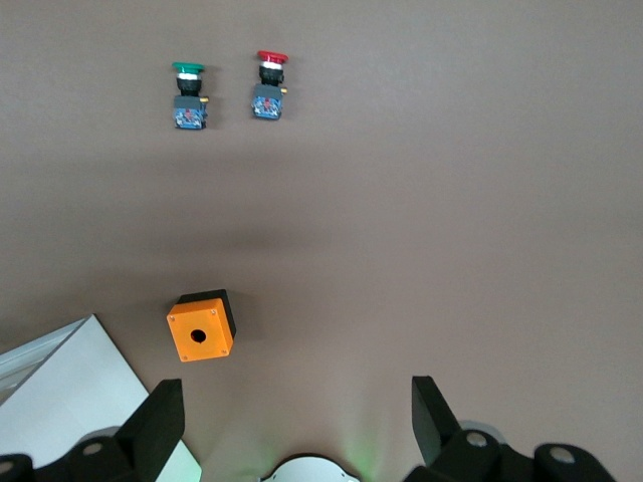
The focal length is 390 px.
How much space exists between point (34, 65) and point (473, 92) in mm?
564

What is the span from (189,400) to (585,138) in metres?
0.734

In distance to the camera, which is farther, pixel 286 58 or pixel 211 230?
pixel 211 230

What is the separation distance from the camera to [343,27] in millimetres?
481

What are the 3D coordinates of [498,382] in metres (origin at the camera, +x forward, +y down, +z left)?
(0.663, 0.240, -0.300)

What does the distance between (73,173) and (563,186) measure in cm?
68.9

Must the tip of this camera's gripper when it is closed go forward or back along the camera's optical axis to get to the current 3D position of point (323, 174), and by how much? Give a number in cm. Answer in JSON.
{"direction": "forward", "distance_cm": 37.7}

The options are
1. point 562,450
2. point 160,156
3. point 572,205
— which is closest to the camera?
point 562,450

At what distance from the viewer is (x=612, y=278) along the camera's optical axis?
60.3cm

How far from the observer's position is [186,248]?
57.2 cm

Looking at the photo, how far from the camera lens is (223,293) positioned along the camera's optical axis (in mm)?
592

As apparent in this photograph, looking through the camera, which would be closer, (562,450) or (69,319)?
(562,450)

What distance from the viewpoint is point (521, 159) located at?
54.0 centimetres

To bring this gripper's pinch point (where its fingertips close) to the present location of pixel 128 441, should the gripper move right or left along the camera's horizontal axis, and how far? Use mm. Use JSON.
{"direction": "left", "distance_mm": 47}

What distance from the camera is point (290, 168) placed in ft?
1.763

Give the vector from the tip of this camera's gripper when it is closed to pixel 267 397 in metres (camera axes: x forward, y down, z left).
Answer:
(0.499, 0.205, 0.085)

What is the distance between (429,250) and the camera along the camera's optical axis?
1.907 feet

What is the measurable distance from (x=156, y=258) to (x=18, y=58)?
30.1cm

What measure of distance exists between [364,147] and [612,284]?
17.79 inches

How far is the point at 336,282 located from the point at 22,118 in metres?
0.479

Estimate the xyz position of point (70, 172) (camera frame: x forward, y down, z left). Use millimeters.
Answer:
(531, -97, 349)

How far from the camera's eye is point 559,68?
1.649 feet

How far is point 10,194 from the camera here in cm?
53.8

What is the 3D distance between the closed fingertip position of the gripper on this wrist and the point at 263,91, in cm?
40.5

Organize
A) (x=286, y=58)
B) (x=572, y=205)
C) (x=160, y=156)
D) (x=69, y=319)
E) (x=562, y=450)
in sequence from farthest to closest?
(x=69, y=319) > (x=572, y=205) > (x=160, y=156) > (x=286, y=58) > (x=562, y=450)

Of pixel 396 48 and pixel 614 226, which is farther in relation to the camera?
pixel 614 226

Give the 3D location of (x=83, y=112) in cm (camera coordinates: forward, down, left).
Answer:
(50.6, -17.0, 31.5)
